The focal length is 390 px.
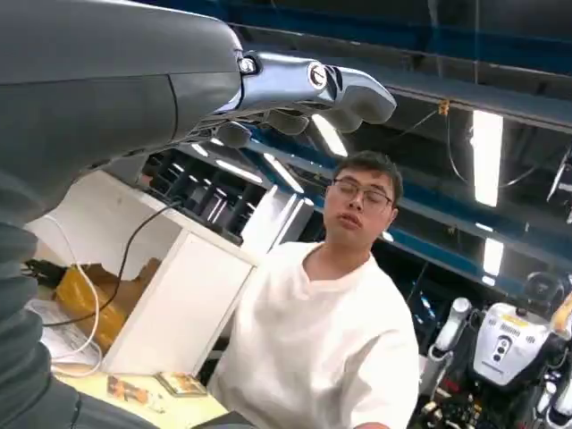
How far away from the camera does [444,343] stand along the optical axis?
197.3 cm

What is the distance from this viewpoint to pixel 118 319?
0.622 m

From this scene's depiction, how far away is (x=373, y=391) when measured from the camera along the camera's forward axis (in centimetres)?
72.5

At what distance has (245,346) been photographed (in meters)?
0.919

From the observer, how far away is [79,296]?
2.267 ft

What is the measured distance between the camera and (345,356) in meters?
0.824

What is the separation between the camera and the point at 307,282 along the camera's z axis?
36.87 inches

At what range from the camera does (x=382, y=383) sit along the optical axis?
736 millimetres
